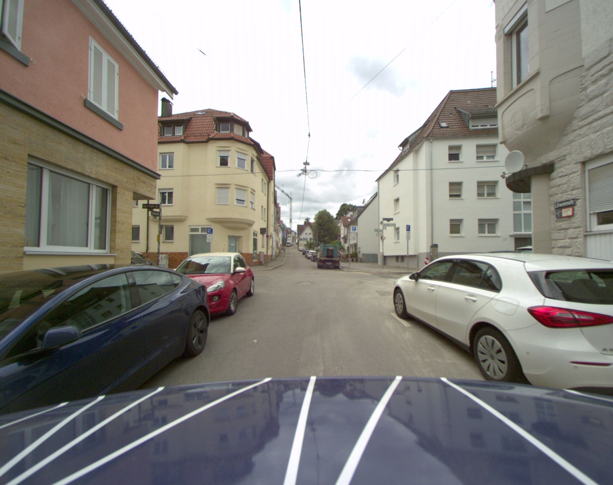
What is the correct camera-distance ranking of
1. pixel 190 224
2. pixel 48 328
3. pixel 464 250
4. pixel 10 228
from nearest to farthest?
pixel 48 328
pixel 10 228
pixel 464 250
pixel 190 224

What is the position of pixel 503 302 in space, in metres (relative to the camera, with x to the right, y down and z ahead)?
(2.14, 0.65, 2.67)

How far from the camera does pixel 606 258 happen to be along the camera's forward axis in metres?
4.82

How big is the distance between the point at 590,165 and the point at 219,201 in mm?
20343

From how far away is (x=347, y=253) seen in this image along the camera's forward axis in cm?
4228

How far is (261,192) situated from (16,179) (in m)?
22.3

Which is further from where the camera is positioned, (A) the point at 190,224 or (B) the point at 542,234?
(A) the point at 190,224

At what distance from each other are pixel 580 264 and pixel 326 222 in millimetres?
58276

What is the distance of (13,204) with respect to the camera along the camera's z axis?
500cm

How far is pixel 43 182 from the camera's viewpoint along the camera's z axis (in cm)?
575

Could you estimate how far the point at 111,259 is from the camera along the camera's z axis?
24.0 feet

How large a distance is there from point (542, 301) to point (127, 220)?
962 centimetres

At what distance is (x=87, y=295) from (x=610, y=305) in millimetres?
4882

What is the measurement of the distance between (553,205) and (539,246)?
1.02 metres

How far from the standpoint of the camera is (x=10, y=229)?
4.96 meters

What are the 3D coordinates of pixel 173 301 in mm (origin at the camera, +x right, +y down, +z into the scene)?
(-1827, 812, 3517)

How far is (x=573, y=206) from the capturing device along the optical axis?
543cm

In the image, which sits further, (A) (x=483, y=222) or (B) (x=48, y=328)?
(A) (x=483, y=222)

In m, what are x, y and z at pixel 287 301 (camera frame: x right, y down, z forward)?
(-0.61, 1.86, 7.92)

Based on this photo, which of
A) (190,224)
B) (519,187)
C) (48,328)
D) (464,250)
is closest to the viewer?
(48,328)

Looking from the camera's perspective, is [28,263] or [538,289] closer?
[538,289]

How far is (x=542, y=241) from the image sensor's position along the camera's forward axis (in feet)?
19.7

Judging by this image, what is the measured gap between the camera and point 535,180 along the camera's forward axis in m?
6.08
